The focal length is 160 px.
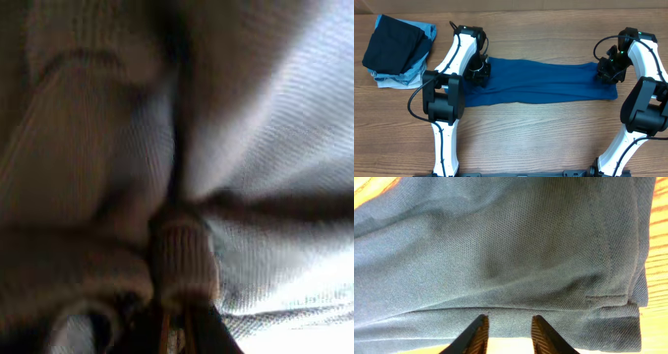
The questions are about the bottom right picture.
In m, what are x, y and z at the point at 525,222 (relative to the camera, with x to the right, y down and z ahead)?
(0.010, -0.028, 0.107)

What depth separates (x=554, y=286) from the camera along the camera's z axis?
0.131 meters

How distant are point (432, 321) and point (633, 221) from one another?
0.191 meters

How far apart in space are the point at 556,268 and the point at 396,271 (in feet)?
0.454

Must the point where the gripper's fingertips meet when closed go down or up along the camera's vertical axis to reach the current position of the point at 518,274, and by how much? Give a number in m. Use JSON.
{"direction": "up", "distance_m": 0.028}

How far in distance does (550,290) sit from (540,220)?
59 mm

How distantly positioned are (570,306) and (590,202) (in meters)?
0.082

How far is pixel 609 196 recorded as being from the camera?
0.096m

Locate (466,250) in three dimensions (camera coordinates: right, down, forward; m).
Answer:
(-0.032, -0.011, 0.120)

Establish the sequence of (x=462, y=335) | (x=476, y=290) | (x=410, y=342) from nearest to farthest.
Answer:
1. (x=462, y=335)
2. (x=476, y=290)
3. (x=410, y=342)

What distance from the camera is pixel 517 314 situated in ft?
0.484

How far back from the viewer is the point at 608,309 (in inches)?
5.31

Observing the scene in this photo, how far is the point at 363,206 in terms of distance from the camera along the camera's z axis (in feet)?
0.414

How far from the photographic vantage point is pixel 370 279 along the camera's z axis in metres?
0.149

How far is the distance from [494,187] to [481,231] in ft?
0.099

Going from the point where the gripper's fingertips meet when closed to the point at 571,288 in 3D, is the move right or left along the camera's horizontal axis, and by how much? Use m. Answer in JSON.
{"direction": "right", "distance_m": 0.051}

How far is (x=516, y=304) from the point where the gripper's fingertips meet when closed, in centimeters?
4.7

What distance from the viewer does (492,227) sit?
111mm

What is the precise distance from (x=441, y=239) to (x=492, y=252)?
40 mm

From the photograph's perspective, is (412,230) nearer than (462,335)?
No

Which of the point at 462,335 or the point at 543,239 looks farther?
the point at 543,239

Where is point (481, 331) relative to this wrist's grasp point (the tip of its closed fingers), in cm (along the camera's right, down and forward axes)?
(-1.4, -0.1, -1.5)

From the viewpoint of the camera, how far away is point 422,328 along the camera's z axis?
0.556ft

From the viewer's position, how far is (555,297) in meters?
0.133

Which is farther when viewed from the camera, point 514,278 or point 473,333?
point 514,278

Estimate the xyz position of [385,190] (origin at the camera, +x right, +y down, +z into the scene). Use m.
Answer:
(-0.093, -0.056, 0.118)

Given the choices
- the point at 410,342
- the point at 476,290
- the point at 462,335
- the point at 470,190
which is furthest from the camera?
the point at 410,342
